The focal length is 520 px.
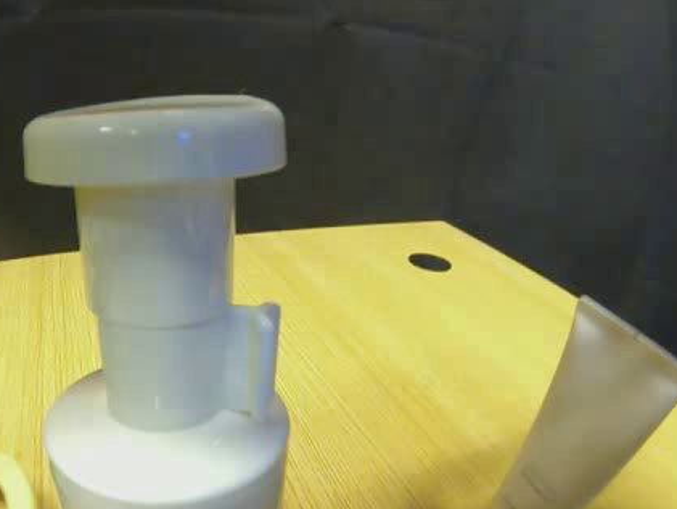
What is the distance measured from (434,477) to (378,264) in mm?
349

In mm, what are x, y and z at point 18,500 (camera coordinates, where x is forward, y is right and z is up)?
(175, -140, -126)

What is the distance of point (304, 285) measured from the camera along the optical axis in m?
0.56

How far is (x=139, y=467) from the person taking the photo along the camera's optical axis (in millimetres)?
71

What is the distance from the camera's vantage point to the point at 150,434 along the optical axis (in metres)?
0.08

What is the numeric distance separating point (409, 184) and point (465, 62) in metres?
0.23

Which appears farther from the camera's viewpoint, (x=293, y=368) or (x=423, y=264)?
(x=423, y=264)

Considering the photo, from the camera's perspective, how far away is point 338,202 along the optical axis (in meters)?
0.71

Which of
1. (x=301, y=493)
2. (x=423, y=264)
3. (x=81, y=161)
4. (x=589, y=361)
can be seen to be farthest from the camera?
(x=423, y=264)

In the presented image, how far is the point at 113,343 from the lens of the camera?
7.4 cm

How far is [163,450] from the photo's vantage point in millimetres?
75

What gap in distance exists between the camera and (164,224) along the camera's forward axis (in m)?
0.07

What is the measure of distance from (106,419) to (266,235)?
0.61m

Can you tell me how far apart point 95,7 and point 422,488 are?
559 millimetres

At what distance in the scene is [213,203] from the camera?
0.233ft

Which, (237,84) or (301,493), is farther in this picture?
(237,84)

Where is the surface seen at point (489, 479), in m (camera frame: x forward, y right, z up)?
(0.322, 0.117, -0.168)
